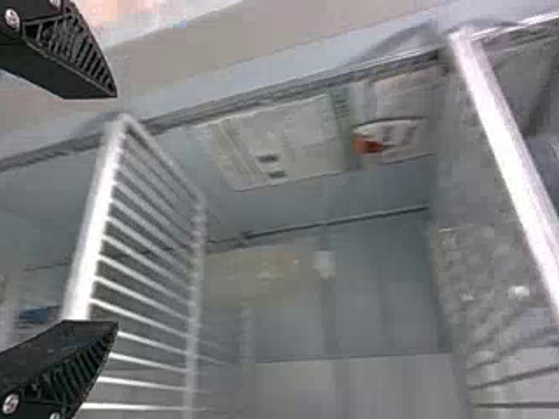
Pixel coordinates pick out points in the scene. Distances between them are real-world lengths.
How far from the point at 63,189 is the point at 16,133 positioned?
112 mm

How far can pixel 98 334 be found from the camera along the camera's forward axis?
0.495ft

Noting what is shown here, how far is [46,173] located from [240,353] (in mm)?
346

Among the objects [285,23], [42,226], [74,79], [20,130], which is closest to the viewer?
[74,79]

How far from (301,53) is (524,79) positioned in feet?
0.65

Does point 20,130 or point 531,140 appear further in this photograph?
point 531,140

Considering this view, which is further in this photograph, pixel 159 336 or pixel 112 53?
pixel 159 336

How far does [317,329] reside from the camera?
1.785 ft

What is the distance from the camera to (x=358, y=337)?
525mm

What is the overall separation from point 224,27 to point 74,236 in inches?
18.21

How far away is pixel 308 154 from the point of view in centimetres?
42.4

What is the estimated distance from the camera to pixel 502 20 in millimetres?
285

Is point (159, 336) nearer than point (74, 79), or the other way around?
point (74, 79)

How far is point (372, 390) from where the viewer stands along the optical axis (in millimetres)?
481

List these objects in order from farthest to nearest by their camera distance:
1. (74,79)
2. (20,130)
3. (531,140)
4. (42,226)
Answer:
1. (42,226)
2. (531,140)
3. (20,130)
4. (74,79)

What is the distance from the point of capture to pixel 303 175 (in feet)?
1.51

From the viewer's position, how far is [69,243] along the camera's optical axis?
61.5 cm

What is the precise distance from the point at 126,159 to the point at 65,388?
247 millimetres

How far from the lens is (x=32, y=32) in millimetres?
118

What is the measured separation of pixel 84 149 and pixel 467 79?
1.183ft

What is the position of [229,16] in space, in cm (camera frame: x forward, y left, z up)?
(27.3, 3.7, 14.1)

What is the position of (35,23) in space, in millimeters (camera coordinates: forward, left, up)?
(118, 80, 61)

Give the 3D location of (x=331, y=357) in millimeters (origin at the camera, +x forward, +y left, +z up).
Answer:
(523, -69, -202)
